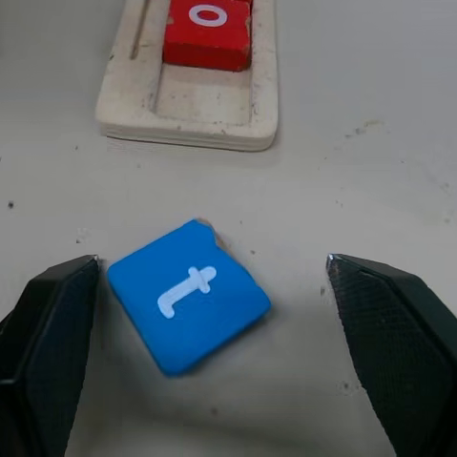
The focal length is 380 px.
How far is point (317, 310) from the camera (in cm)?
9.7
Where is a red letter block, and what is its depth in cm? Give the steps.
Position in the image: (207, 34)
Opposite edges: (165, 33), (250, 35)
Size in the image = sqrt((250 - 165)**2 + (35 - 33)**2) = 85 px
Real size ~ 3.0 cm
Distance from the camera = focal length * real size / size in the image = 380 * 3.0 / 85 = 13.4 cm
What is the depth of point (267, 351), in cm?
9.1
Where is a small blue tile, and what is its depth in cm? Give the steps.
Position in the image: (188, 297)
Opposite edges: (158, 239), (221, 345)
Size in the image = sqrt((221 - 158)**2 + (345 - 239)**2) = 123 px
Real size ~ 3.0 cm
Distance from the camera = focal length * real size / size in the image = 380 * 3.0 / 123 = 9.3 cm
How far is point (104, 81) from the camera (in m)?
0.13
